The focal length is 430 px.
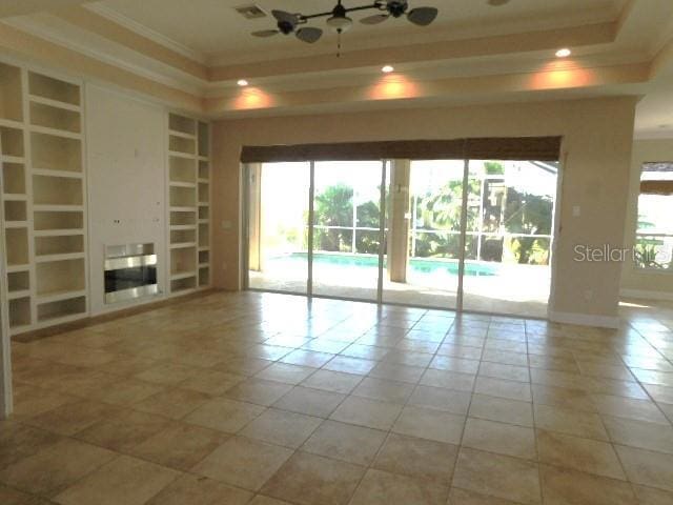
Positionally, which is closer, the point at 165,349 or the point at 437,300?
the point at 165,349

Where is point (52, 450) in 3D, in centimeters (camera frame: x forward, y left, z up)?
(244, 160, -111)

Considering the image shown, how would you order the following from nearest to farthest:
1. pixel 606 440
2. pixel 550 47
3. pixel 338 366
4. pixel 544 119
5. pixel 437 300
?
1. pixel 606 440
2. pixel 338 366
3. pixel 550 47
4. pixel 544 119
5. pixel 437 300

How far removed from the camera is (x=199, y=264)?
285 inches

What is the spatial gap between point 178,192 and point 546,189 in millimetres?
5485

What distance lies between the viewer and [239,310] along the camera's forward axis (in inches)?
232

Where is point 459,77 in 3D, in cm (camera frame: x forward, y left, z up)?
(521, -147, 210)

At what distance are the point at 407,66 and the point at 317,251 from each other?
3163 millimetres

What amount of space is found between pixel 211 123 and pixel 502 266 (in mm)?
5122

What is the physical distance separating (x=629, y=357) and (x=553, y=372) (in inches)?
44.9

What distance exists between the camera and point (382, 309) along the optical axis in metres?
6.18

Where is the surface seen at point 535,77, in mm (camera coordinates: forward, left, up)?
(4938, -2265, 1990)

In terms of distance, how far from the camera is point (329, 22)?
3.71 m

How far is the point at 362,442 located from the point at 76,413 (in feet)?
6.20

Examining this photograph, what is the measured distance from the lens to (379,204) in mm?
6680

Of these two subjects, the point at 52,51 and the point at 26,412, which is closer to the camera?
the point at 26,412

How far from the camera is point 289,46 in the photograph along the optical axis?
536 centimetres

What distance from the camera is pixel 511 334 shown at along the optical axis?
504 cm

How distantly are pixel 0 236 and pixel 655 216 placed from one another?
931 centimetres

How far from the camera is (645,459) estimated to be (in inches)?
97.8

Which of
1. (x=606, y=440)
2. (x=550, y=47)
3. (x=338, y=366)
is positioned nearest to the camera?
(x=606, y=440)

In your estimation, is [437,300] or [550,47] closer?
[550,47]

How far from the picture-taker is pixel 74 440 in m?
2.55
